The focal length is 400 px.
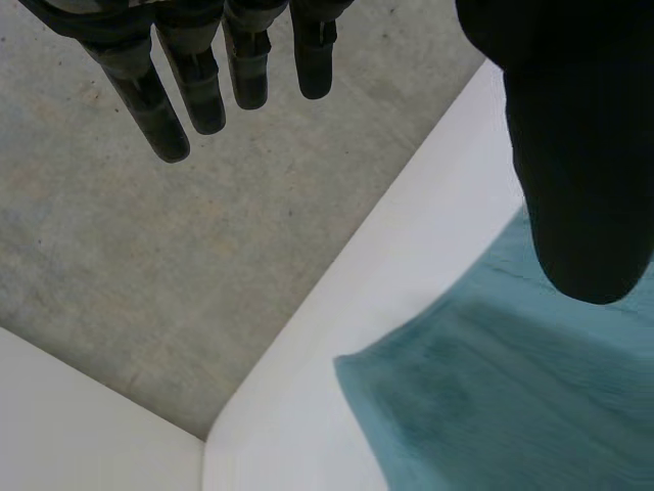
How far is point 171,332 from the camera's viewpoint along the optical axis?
0.594 metres

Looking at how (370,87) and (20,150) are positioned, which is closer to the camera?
(20,150)

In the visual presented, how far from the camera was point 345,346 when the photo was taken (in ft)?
1.430

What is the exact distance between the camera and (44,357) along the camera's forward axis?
1.728 ft

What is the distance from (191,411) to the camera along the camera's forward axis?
613 mm

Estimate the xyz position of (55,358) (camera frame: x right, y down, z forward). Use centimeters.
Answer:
(-37.1, 14.9, 54.1)

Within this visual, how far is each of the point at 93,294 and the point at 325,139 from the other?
1.326ft

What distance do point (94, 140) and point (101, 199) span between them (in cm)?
8.0

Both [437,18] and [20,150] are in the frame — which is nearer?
[20,150]

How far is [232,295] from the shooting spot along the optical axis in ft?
2.000

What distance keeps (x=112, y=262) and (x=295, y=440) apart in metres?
0.363

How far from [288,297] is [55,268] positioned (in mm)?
327

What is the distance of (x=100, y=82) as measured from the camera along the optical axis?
534mm

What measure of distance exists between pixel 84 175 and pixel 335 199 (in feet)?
1.168

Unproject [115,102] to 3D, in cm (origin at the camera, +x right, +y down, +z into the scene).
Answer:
(-28.8, -19.9, 54.1)

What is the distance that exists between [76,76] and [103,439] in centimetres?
46.3

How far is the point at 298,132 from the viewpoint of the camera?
1.989 feet

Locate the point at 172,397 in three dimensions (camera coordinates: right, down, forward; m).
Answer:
(-0.236, 0.225, 0.604)

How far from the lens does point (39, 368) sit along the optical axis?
503 millimetres

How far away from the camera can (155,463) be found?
1.616ft
